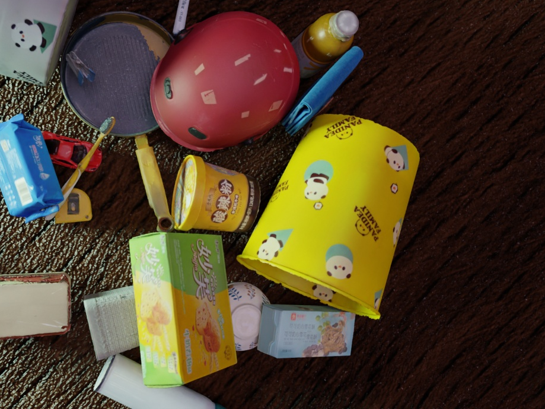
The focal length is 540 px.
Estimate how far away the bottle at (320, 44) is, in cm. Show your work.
Endpoints: (298, 59), (358, 18)
Real size ≈ 11.5 cm
Size in the image = √((358 − 298)² + (59 − 18)²) = 73 px
Distance = focal length × real size / size in the image = 540 × 11.5 / 73 = 85.1 cm
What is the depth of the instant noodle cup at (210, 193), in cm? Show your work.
Endpoints: (172, 195), (260, 195)
Real size ≈ 14.0 cm
Size in the image = 260 − 172 = 88 px
Distance = focal length × real size / size in the image = 540 × 14.0 / 88 = 85.9 cm
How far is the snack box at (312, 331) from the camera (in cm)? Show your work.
Endpoints: (259, 330), (353, 334)
Real size ≈ 15.3 cm
Size in the image = √((353 − 259)² + (334 − 330)²) = 94 px
Distance = focal length × real size / size in the image = 540 × 15.3 / 94 = 87.9 cm
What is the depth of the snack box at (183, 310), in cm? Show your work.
Endpoints: (172, 232), (188, 383)
Real size ≈ 22.5 cm
Size in the image = √((188 − 172)² + (383 − 232)²) = 152 px
Distance = focal length × real size / size in the image = 540 × 22.5 / 152 = 79.9 cm
